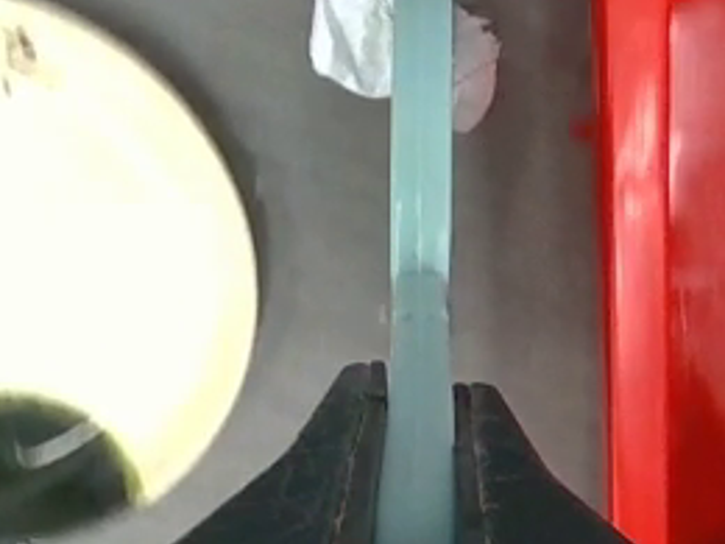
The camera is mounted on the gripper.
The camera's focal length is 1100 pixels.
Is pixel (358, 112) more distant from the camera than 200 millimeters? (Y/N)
Y
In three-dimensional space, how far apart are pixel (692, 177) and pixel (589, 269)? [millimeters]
Best guess: 38 millimeters.
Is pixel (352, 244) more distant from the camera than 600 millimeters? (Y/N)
N
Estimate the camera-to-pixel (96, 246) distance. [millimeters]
Depth: 291 millimeters.
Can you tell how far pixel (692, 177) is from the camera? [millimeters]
I'd say 294 millimeters.
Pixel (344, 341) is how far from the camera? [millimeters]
308 millimeters from the camera.
